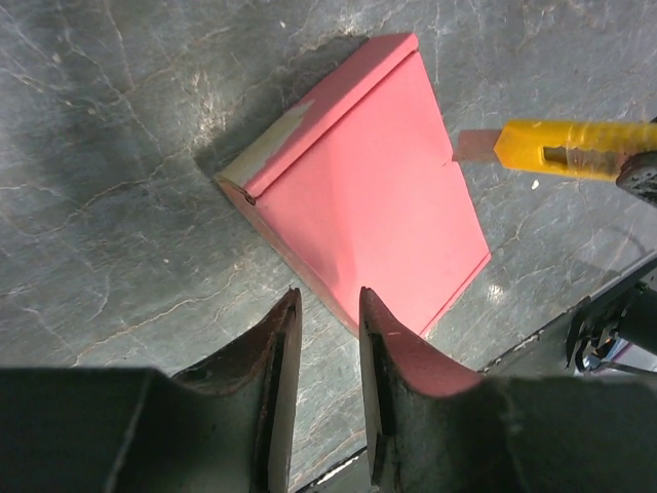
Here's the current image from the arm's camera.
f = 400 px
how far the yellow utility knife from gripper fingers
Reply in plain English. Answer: Straight-line range from the fingertips to the yellow utility knife: 9.9 cm.
